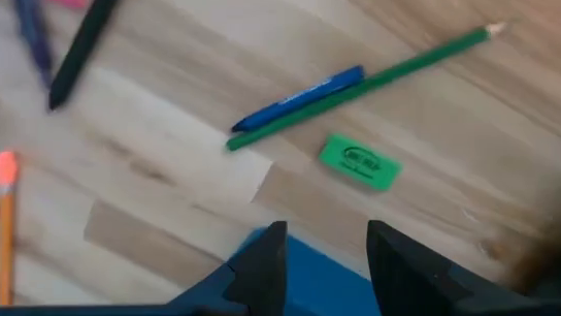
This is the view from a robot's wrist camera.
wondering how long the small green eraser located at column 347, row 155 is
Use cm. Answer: 4.9 cm
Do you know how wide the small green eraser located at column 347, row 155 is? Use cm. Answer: 2.1 cm
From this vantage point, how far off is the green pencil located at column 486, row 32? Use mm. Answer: 177 mm
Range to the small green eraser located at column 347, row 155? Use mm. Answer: 208 mm
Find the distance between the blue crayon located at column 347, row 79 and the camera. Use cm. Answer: 19.3 cm
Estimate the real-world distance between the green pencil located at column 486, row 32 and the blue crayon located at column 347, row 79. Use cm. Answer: 7.6 cm
